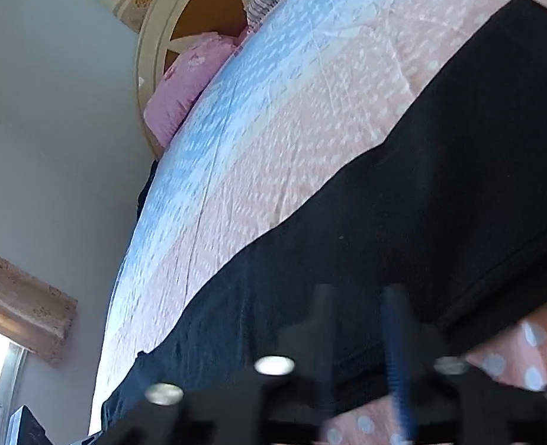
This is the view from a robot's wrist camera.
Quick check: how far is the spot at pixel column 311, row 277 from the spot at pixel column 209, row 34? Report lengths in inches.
Approx. 71.1 in.
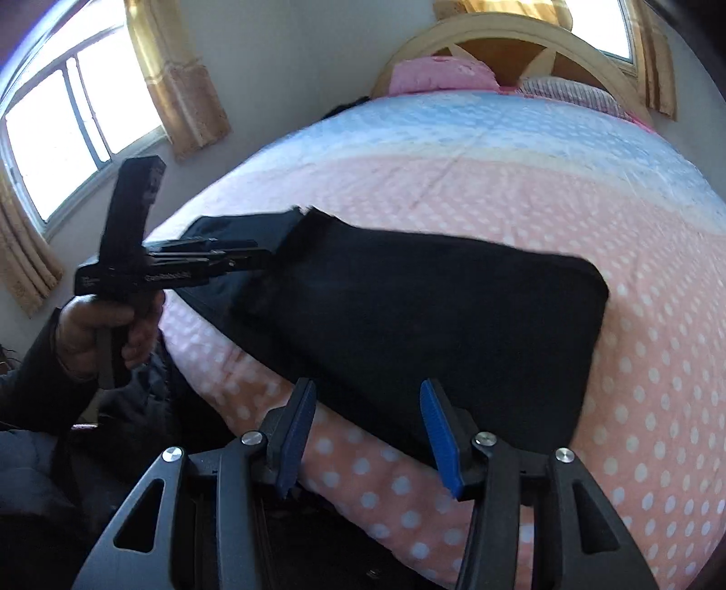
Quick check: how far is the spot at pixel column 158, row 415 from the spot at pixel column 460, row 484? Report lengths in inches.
Approx. 11.8 in.
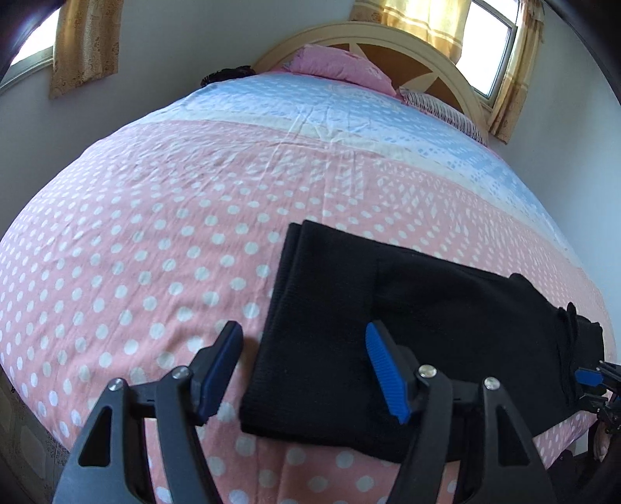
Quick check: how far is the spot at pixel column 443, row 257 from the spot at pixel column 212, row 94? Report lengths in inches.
Approx. 24.0 in.
